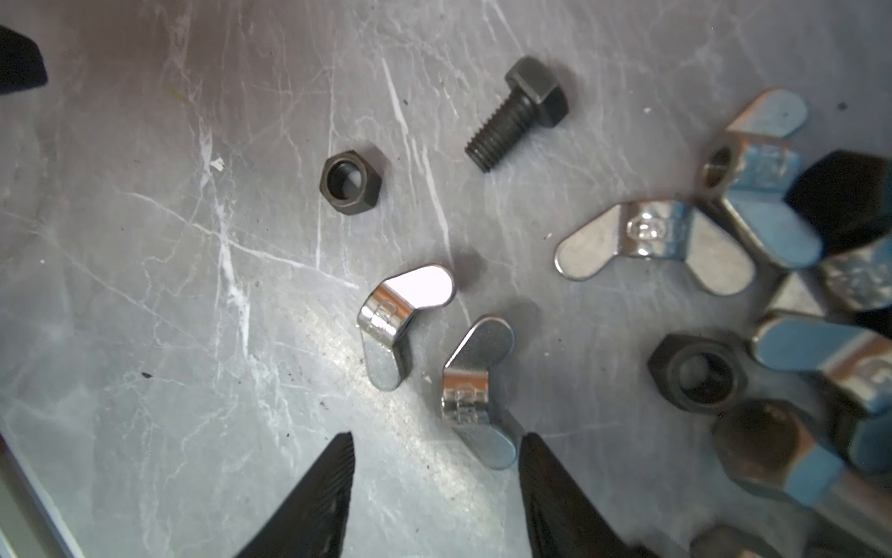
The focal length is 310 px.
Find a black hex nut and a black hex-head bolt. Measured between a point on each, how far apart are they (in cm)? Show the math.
Black hex nut: at (707, 398), depth ≈ 9.7 cm
Black hex-head bolt: at (534, 103), depth ≈ 9.9 cm
Gap across the image ≈ 10.1 cm
Depth gap = 9.9 - 9.7 = 0.2 cm
Straight-line distance = √(gap across the image² + depth gap²) = √(10.1² + 0.2²) = 10.1 cm
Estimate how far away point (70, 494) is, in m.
0.168
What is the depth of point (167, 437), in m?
0.154
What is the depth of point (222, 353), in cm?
14.7
